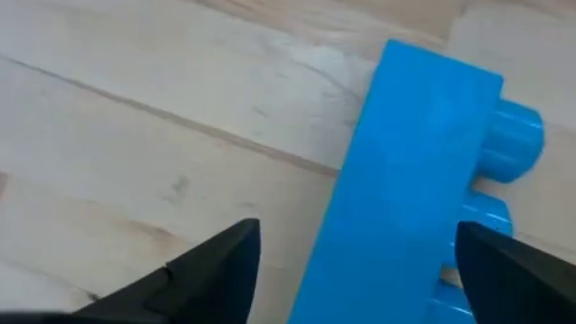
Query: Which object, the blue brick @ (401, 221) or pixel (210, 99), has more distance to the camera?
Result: pixel (210, 99)
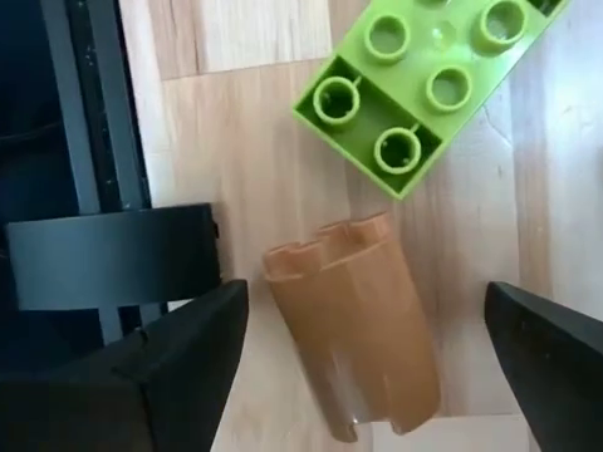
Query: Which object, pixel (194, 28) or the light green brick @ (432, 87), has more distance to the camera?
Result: pixel (194, 28)
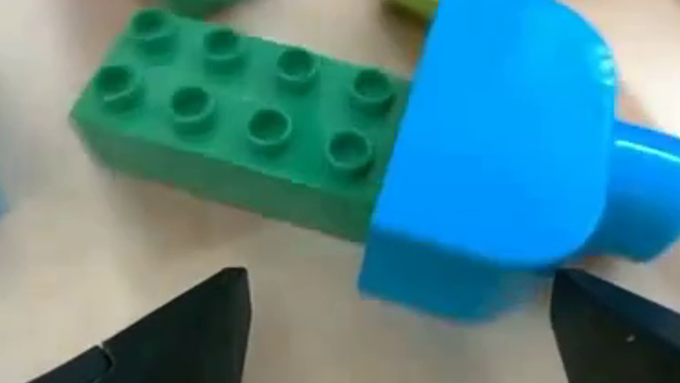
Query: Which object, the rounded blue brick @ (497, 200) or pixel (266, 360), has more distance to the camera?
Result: pixel (266, 360)
